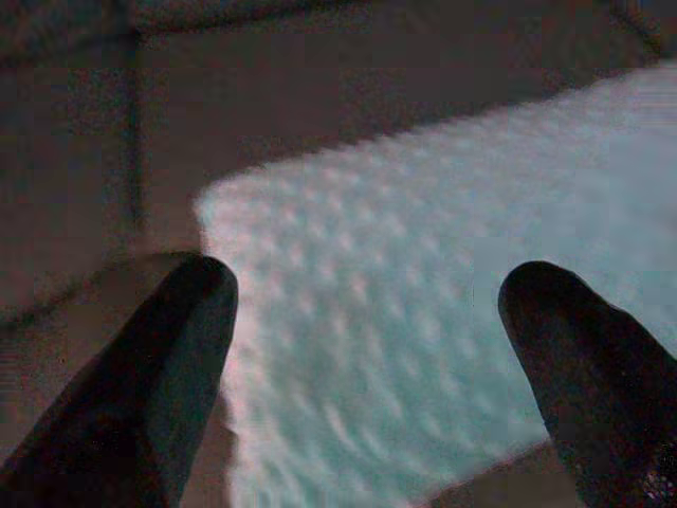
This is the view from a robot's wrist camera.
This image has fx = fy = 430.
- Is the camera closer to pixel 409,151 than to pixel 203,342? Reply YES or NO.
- NO
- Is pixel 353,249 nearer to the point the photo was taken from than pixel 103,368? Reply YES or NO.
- NO
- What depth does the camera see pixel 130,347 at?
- 6.7 centimetres
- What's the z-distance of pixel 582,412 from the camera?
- 7.1 centimetres
